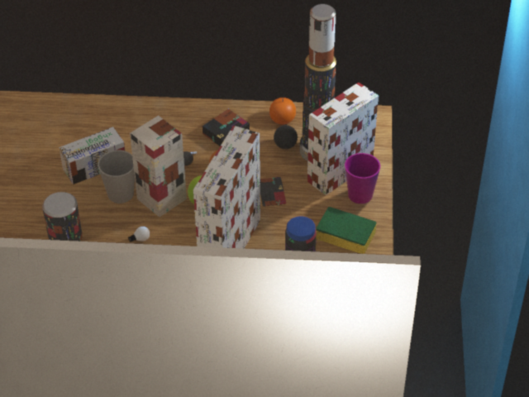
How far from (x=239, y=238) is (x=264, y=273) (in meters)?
0.538

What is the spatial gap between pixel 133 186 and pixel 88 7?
1.850 m

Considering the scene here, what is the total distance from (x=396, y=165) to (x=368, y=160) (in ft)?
3.806

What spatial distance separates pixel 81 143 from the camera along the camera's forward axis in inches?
111.75

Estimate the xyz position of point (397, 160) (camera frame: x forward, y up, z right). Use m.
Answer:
(3.943, 0.119, 0.421)

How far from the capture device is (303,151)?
2.881m

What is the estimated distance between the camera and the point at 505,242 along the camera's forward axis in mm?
2733

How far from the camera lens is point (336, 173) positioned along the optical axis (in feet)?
9.181

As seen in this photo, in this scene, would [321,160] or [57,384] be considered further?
[321,160]

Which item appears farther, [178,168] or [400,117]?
[400,117]

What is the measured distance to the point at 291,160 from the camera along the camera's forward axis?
289.7 centimetres

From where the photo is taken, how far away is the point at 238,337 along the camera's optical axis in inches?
88.58

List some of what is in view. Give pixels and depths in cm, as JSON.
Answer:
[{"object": "cup", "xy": [361, 177], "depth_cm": 272.7}, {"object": "sponge", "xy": [345, 230], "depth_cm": 270.0}]

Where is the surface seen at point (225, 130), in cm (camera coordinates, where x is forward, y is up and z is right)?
(292.9, 16.0, -9.2)

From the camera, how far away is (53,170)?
287.9cm

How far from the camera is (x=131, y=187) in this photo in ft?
9.139

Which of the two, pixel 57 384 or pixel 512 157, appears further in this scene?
pixel 512 157

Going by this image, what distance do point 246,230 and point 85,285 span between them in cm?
58.9
